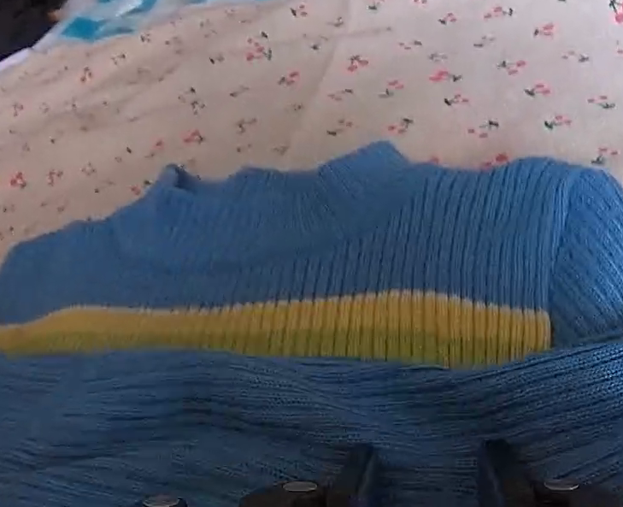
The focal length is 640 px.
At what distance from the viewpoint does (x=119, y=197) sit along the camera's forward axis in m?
0.366

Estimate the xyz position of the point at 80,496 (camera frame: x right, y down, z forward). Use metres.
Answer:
(-0.065, 0.063, 0.157)

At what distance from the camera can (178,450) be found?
0.160 metres

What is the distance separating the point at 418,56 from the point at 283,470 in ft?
0.927

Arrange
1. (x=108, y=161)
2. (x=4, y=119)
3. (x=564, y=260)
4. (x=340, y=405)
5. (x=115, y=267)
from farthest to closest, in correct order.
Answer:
(x=4, y=119) > (x=108, y=161) > (x=115, y=267) > (x=564, y=260) > (x=340, y=405)

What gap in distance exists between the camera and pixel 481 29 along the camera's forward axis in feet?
1.184

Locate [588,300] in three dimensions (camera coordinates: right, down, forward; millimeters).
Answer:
(82, 13, 177)

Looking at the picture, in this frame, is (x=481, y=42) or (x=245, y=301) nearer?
(x=245, y=301)

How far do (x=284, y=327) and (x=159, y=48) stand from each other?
1.448ft

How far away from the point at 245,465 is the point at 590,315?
106mm

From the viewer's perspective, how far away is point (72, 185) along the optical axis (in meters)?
0.409

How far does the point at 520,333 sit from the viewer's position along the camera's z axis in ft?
0.588

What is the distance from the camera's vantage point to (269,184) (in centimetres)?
28.2

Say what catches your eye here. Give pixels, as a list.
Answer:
- blue jumper (293, 364)

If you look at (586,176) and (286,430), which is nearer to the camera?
(286,430)

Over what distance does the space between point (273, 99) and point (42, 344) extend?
202mm

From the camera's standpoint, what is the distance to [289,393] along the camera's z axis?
0.156 m

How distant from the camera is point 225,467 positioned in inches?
5.95
